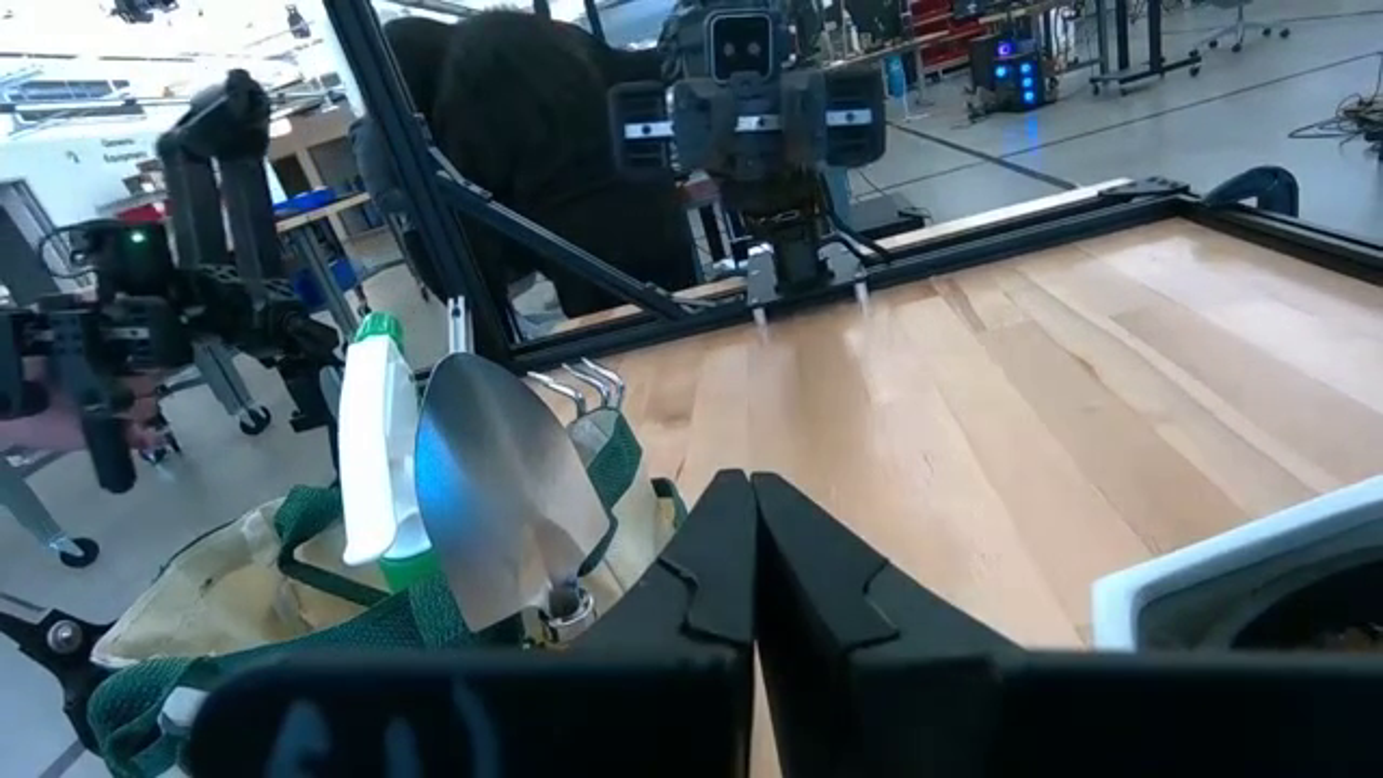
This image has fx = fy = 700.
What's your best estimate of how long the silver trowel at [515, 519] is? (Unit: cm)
7.6 cm.
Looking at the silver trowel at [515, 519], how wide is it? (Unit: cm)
4.4 cm.
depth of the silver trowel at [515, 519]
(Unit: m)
0.176 m.
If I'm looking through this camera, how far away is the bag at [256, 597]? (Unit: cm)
26.7 cm.
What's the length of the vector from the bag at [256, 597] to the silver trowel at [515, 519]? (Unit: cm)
16.0 cm.
